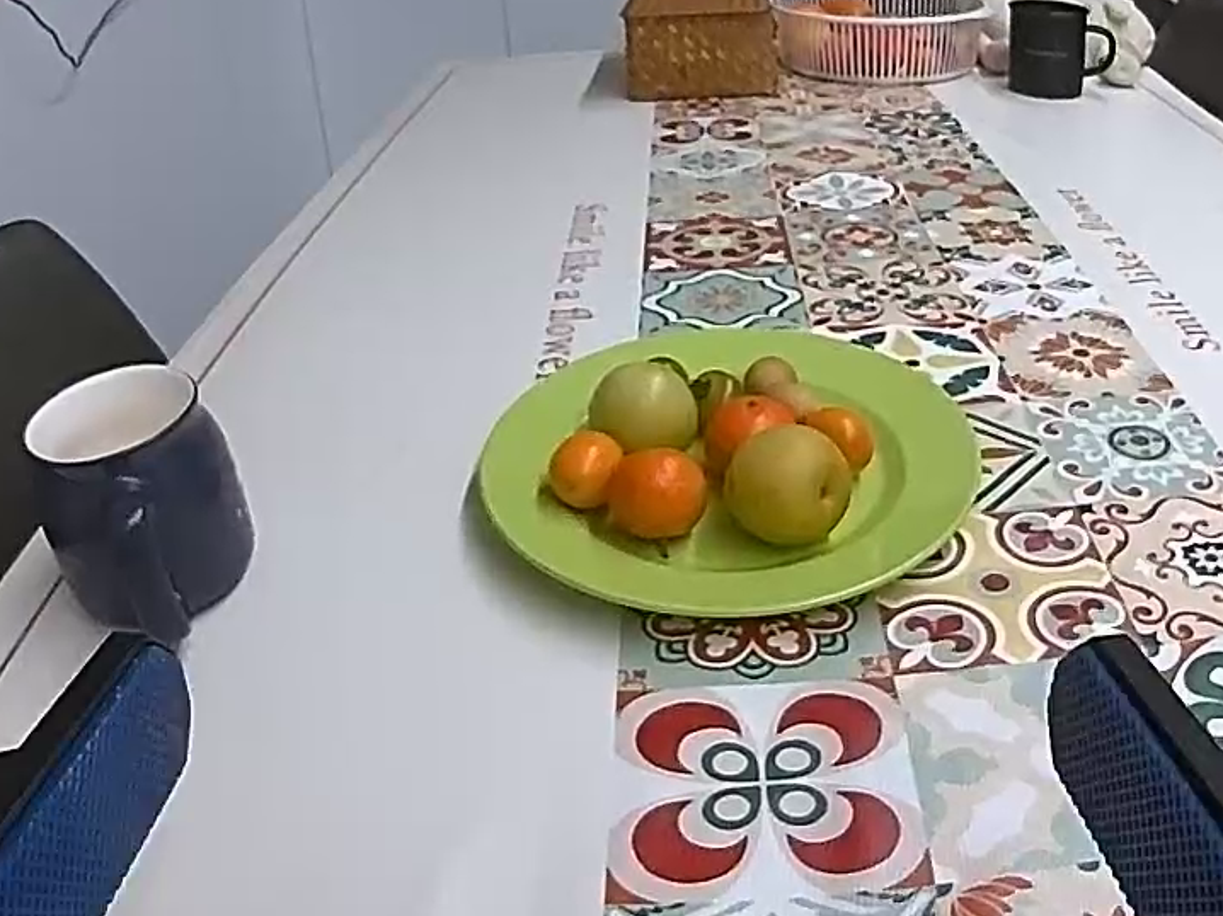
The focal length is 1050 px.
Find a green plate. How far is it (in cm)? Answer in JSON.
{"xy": [918, 482], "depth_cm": 43.0}
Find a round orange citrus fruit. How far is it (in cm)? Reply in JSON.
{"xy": [653, 498], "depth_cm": 40.6}
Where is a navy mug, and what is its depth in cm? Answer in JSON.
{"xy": [142, 506], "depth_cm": 35.7}
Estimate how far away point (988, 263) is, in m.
0.655
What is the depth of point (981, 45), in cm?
110.8
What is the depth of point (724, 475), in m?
0.453
